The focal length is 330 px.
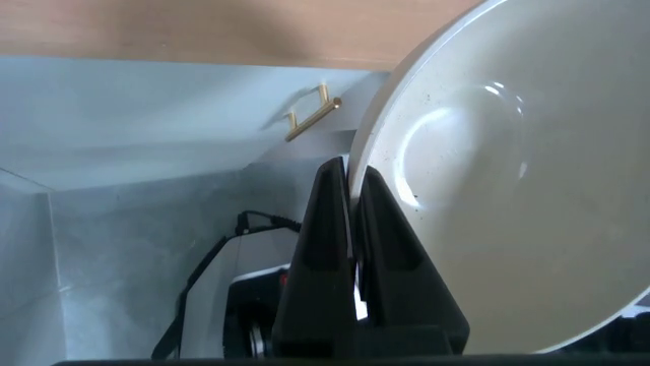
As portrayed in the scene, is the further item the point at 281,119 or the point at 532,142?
the point at 281,119

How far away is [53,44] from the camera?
15.6 cm

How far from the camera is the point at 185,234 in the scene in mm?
878

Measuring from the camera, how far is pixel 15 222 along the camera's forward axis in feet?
1.81

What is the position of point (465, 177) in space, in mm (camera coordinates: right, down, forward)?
(72, -5, 167)

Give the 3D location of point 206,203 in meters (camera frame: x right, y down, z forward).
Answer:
(-0.322, 0.045, 0.900)

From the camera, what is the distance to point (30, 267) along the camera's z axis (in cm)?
60.6

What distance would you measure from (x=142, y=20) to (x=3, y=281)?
0.56 meters

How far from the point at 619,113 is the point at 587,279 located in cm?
7.4

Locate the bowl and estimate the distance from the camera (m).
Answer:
(508,173), 0.167 m

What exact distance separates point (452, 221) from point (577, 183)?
0.06 meters

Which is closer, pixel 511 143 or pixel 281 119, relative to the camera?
pixel 511 143

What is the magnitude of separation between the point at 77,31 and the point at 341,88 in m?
0.22

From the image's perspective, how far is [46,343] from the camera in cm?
65.4

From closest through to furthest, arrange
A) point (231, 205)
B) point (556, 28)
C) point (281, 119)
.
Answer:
point (556, 28), point (281, 119), point (231, 205)

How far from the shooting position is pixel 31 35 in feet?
0.50

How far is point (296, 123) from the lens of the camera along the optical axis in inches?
16.92

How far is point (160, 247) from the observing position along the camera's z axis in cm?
85.2
